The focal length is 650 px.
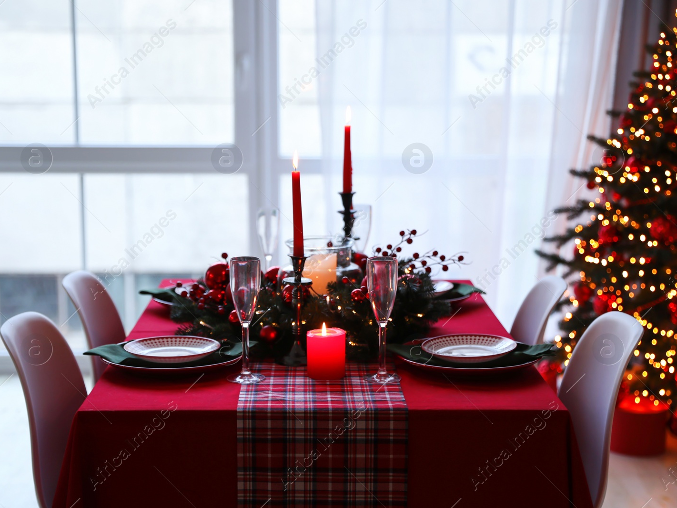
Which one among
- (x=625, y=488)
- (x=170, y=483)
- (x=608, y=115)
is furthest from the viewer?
(x=608, y=115)

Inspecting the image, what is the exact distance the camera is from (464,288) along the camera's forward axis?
1908mm

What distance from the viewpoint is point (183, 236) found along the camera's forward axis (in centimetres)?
308

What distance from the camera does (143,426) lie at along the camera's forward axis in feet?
3.50

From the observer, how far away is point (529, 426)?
110cm

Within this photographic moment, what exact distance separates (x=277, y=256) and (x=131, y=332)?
1017 mm

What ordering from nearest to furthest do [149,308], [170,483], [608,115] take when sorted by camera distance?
[170,483]
[149,308]
[608,115]

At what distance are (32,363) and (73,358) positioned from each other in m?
0.16

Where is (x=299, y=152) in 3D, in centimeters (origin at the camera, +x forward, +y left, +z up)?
(302, 18, 47)

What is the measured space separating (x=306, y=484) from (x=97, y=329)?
1032 mm

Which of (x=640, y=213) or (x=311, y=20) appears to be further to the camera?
(x=311, y=20)

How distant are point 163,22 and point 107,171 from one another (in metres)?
0.72

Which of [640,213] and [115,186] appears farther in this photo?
[115,186]

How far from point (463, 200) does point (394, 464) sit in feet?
6.65

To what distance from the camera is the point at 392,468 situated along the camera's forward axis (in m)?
1.10

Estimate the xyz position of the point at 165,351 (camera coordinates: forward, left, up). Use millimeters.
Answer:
(1356, 366, -206)

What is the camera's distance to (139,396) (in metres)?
1.15

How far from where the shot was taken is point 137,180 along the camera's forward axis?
9.91 ft

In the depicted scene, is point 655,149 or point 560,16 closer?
point 655,149

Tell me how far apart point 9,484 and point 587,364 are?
5.95 feet

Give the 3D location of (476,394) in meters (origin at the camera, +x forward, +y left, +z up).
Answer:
(1.18, -0.25, -0.25)

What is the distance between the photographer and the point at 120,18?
2.89 meters

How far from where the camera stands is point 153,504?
3.54ft
